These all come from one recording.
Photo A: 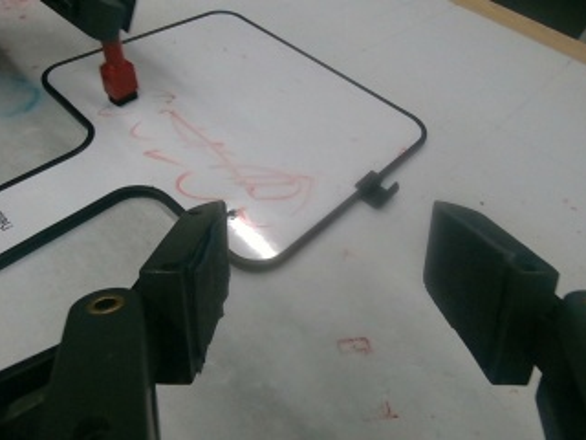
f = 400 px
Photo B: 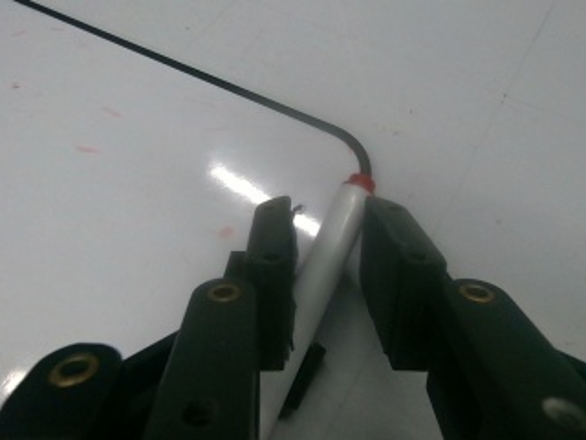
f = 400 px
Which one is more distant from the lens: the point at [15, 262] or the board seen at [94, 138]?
the board seen at [94, 138]

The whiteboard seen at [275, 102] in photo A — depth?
~10.1 inches

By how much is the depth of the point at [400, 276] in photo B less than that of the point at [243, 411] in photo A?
2.8 inches

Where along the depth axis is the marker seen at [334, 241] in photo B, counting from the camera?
~3.8 inches

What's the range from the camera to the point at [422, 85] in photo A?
~11.6 inches

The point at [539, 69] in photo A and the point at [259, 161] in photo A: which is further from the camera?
the point at [539, 69] in photo A

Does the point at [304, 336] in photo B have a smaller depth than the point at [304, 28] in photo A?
yes

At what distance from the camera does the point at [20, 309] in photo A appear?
~6.2 inches

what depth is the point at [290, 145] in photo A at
~9.1 inches

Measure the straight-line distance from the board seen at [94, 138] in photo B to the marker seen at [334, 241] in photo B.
~3.8 inches

